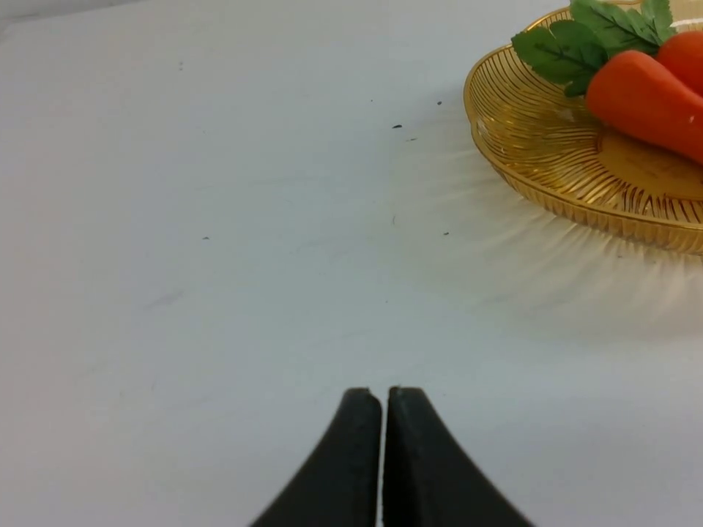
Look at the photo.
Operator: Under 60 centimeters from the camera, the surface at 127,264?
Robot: yes
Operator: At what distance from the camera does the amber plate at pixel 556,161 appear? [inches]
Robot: 15 inches
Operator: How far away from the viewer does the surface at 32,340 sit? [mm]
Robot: 330 millimeters
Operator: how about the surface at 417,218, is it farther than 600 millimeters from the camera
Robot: no
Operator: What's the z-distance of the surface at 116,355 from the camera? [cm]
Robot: 31 centimeters
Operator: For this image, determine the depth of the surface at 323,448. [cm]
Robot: 9 centimeters
